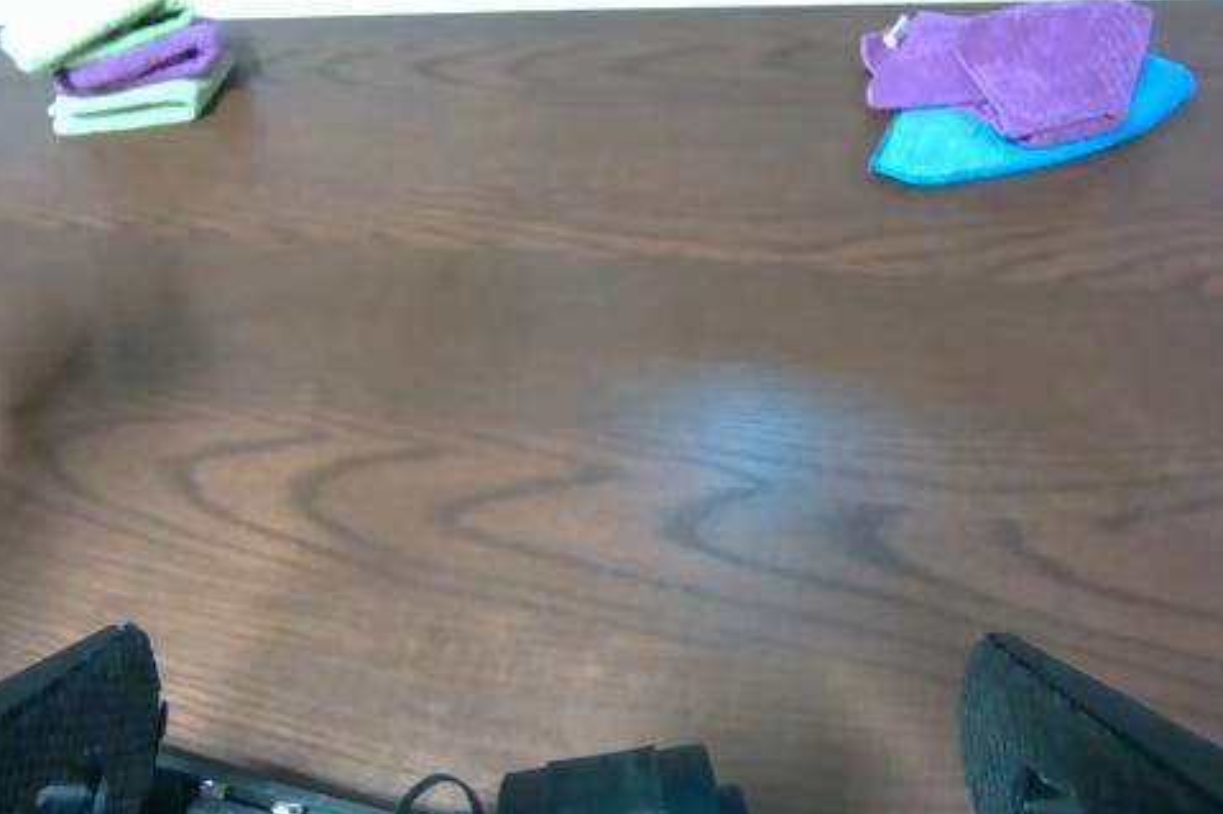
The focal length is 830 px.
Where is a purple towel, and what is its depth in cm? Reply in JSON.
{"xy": [180, 54], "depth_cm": 78.2}
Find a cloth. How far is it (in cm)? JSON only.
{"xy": [167, 103], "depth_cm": 79.8}
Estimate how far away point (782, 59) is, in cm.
72.3
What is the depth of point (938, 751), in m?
0.38
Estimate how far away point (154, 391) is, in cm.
59.6
